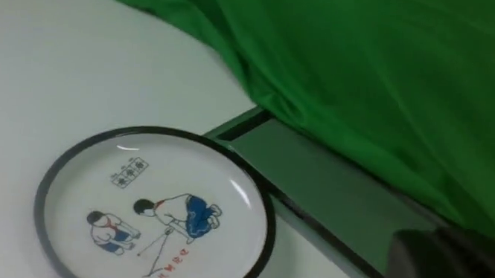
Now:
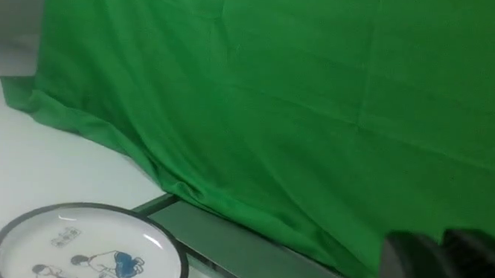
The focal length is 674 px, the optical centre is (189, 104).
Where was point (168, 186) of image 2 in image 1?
[259, 96]
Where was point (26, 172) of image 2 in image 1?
[89, 68]
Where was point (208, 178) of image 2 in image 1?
[311, 89]
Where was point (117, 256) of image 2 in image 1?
[190, 201]
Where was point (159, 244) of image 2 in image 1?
[243, 191]
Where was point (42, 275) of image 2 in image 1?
[98, 227]
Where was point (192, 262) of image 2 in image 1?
[279, 210]
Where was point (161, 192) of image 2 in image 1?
[249, 104]
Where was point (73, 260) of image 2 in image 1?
[136, 206]
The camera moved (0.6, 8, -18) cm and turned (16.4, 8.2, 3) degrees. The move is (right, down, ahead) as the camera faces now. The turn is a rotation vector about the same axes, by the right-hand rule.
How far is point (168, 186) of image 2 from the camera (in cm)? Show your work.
In image 1: (259, 96)
Lens distortion: small
Without the rotation = (259, 96) rotated by (-16.4, -8.2, -3) degrees = (167, 292)
Disparity in y = 292 - 186 = 106 px
Pixels from centre = 292 - 104 = 188 px
Depth = (focal length × move down - pixels from centre × move ahead) / disparity = (674 × 8 - 188 × (-18)) / 106 = (5392 - (-3384)) / 106 = 8776 / 106 = 82.8 cm
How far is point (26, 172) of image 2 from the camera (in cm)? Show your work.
In image 1: (89, 68)
Lens distortion: small
Without the rotation = (89, 68) rotated by (-16.4, -8.2, -3) degrees = (-14, 275)
Disparity in y = 275 - 172 = 103 px
Pixels from centre = 275 - 104 = 171 px
Depth = (focal length × move down - pixels from centre × move ahead) / disparity = (674 × 8 - 171 × (-18)) / 103 = (5392 - (-3078)) / 103 = 8470 / 103 = 82.2 cm
